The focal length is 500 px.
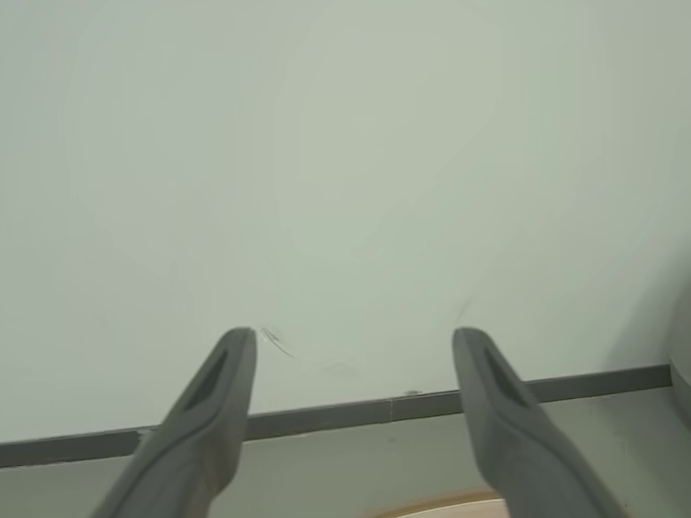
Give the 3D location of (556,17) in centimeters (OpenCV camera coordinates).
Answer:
(21.2, -24.2, 49.3)

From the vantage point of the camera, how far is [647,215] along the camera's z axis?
60.8 cm

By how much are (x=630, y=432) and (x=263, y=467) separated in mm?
522

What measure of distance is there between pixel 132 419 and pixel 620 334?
0.71m

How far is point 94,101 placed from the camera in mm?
501

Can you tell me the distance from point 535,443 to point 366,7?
0.48 m

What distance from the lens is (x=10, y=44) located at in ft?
1.55

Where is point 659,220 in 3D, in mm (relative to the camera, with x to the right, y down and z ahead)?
(400, -49, 613)

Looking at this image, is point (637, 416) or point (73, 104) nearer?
point (73, 104)

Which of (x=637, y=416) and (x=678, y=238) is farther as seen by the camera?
(x=637, y=416)

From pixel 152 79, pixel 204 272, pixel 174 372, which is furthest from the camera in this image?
pixel 174 372

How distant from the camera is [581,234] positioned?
24.24 inches

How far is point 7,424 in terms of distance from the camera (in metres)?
0.69

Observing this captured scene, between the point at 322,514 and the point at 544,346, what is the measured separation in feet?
1.25

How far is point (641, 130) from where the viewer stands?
554 millimetres

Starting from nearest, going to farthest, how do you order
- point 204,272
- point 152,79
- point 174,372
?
1. point 152,79
2. point 204,272
3. point 174,372

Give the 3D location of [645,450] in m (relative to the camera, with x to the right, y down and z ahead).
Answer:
(0.415, 0.265, 0.656)

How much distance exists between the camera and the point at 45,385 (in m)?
0.66

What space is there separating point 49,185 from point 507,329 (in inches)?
22.97

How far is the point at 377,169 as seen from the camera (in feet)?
1.82

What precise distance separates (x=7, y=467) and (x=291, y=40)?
701 millimetres

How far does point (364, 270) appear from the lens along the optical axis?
61.7cm

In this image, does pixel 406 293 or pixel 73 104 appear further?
pixel 406 293
